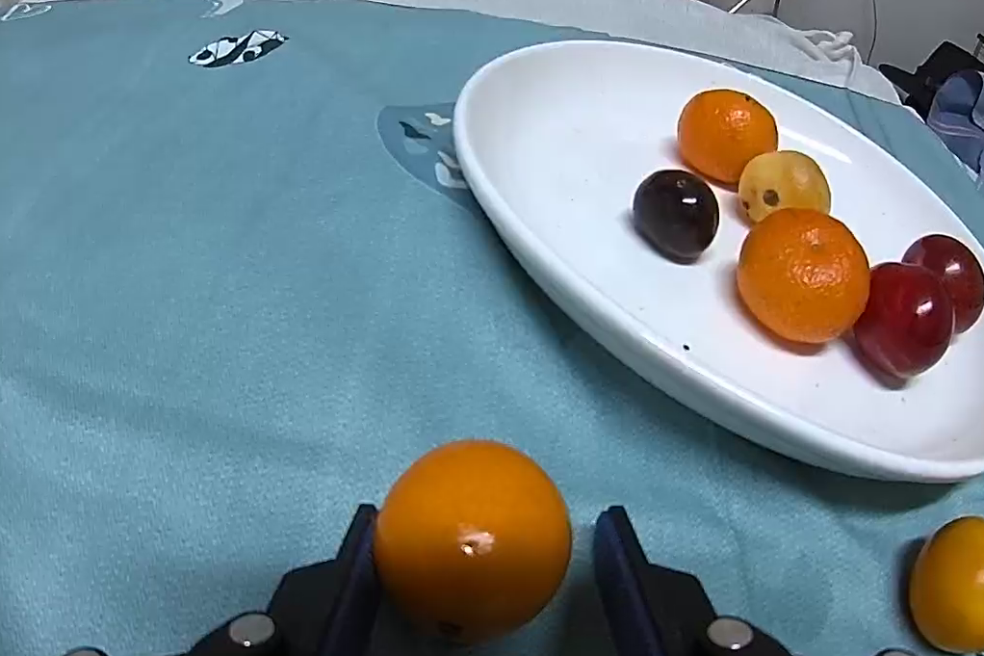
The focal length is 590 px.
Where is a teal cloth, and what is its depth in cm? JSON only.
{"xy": [169, 316], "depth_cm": 15.0}
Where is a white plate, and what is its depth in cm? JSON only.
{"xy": [560, 128], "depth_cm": 23.2}
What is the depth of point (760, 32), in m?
0.445
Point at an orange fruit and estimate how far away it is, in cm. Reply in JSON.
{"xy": [475, 537], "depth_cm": 9.4}
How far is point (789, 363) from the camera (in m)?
0.172
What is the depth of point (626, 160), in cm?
23.5
